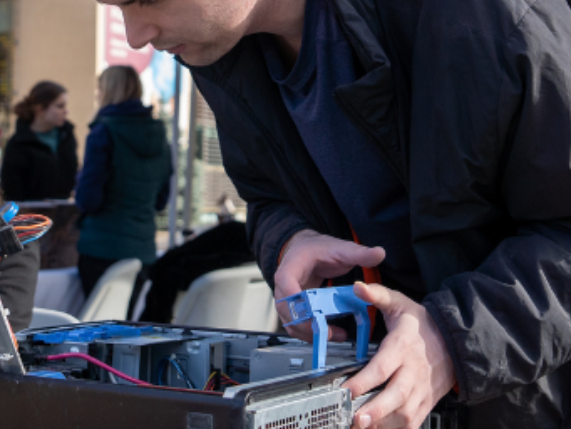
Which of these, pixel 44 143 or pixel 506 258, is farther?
pixel 44 143

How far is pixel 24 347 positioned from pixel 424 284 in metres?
0.49

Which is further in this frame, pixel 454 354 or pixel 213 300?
pixel 213 300

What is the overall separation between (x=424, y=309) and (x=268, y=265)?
404mm

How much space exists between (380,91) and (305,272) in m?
0.23

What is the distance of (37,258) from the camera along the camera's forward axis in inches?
94.4

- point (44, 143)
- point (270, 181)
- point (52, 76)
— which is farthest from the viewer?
point (52, 76)

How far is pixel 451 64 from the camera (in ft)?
3.86

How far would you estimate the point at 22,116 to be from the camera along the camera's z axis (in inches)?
236

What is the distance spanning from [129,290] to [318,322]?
2.34 m

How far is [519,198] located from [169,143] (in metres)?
4.84

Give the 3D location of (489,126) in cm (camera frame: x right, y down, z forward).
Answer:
(21, -9, 117)

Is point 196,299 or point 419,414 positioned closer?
point 419,414

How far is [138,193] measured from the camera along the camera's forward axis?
505 cm

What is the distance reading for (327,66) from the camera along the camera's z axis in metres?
1.31

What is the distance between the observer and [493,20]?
1168 mm

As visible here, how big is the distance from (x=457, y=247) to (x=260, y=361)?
0.86 ft

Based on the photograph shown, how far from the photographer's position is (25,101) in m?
5.98

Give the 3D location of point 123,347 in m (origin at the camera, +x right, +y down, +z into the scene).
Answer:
(-0.19, 0.15, 1.25)

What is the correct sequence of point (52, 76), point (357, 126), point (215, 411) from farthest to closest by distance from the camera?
point (52, 76)
point (357, 126)
point (215, 411)

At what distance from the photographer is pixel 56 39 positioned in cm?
2323

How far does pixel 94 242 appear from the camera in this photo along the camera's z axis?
5037 millimetres

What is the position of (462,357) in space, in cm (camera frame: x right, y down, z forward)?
(17, 14, 111)
